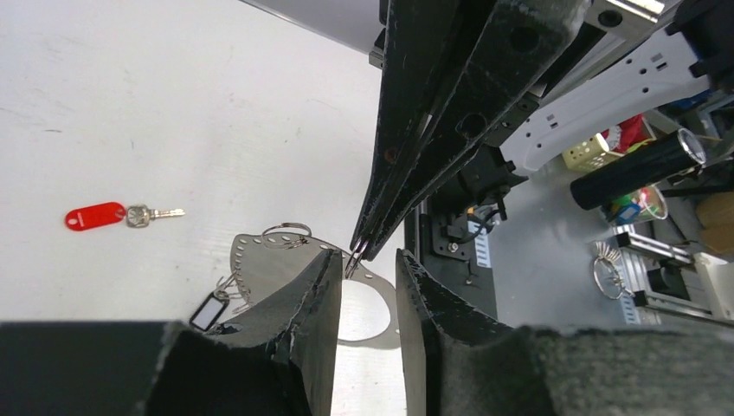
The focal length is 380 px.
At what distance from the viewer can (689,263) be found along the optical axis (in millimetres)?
863

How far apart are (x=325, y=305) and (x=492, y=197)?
44.6 centimetres

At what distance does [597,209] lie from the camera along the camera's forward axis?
31.41 inches

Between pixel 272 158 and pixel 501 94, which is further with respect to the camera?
pixel 272 158

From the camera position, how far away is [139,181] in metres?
0.394

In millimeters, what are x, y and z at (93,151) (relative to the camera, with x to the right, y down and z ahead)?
(-287, -62, 383)

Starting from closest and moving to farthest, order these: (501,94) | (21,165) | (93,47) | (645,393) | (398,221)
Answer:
(645,393)
(501,94)
(398,221)
(21,165)
(93,47)

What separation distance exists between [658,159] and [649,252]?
0.266 m

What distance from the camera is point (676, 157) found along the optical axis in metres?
0.621

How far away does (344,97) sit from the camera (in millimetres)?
581

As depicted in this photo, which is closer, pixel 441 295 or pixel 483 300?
pixel 441 295

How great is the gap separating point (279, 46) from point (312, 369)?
0.568 metres

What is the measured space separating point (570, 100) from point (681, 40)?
10.2 centimetres

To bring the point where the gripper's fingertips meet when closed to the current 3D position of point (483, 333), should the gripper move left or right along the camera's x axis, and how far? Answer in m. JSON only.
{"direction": "right", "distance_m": 0.022}

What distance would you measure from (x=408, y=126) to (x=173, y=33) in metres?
0.480

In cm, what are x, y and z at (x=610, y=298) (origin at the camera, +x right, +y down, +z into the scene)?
(45.1, 16.5, 70.3)

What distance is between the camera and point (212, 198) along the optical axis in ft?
1.389

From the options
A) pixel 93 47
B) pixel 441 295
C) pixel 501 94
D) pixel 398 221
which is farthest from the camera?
pixel 93 47

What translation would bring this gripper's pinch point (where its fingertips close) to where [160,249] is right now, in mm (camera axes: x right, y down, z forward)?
(-212, 20, 229)

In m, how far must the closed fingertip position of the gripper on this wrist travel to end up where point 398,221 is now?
0.023

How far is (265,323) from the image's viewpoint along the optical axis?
0.248ft

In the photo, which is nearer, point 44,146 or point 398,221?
point 398,221

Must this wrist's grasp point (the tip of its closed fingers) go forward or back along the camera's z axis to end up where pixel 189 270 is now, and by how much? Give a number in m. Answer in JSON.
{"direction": "forward", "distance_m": 0.234}

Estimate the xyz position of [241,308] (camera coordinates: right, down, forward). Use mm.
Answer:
(-137, 101, 392)

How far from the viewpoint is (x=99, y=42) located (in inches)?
16.95

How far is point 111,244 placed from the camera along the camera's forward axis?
14.15 inches

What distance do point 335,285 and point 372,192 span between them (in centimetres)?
5.0
